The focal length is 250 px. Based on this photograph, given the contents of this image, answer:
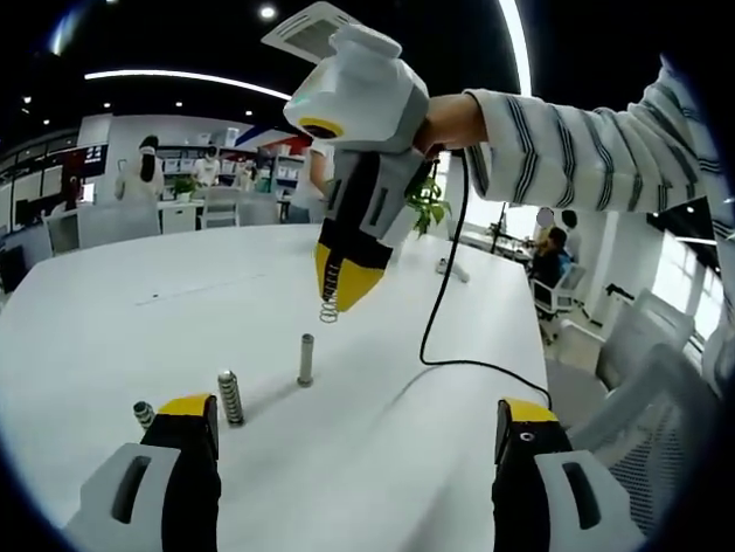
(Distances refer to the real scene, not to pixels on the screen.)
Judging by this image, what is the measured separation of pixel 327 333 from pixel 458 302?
350mm

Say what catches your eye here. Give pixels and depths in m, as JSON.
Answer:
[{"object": "bare pin", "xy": [306, 360], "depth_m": 0.223}, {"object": "held spring", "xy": [330, 296], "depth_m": 0.204}]

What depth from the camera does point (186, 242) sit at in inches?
26.28

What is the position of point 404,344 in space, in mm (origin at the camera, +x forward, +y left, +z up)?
(346, -54, -99)

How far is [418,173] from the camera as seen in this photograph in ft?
0.47

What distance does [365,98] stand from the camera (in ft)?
0.35

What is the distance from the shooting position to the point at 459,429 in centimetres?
20.0

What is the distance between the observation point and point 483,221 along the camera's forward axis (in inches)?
196.02

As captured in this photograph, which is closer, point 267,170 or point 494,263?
point 494,263

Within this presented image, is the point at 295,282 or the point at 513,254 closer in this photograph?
the point at 295,282

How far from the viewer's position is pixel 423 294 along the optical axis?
567mm

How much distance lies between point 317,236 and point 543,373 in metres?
0.95

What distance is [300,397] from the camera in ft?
0.71

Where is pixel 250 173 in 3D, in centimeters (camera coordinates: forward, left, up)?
(429.1, 233.6, 209.4)

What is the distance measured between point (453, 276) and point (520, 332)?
0.37 m

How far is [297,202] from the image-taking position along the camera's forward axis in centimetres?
146.6

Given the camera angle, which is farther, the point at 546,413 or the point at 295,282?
the point at 295,282

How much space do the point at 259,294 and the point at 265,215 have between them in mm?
2508
